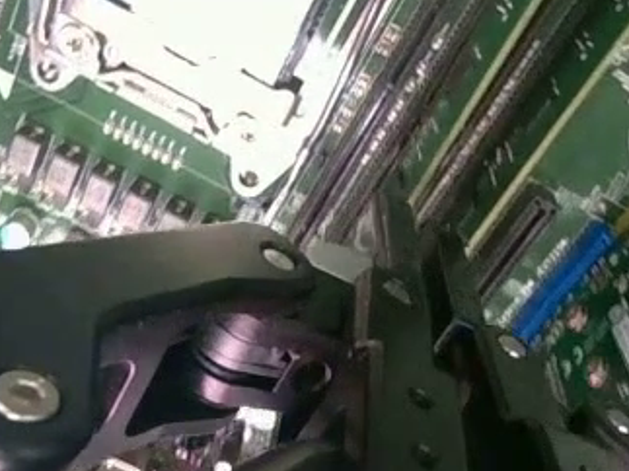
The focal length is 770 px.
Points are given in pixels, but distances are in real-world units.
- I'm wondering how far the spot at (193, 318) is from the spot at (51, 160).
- 11.7 cm
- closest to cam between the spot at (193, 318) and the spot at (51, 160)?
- the spot at (193, 318)
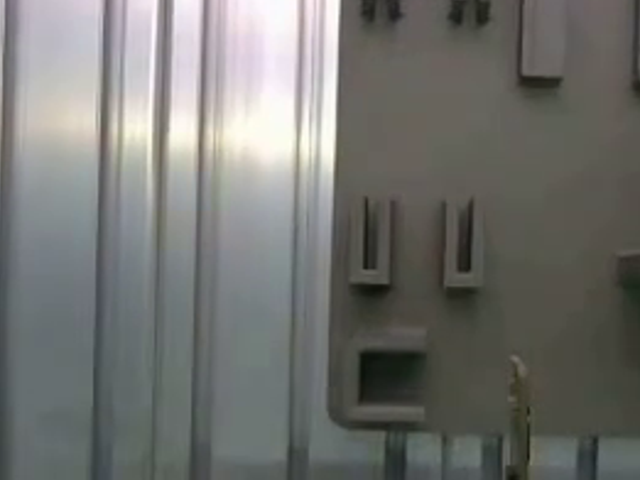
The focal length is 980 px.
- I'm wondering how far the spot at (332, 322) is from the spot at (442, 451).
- 7.0 cm
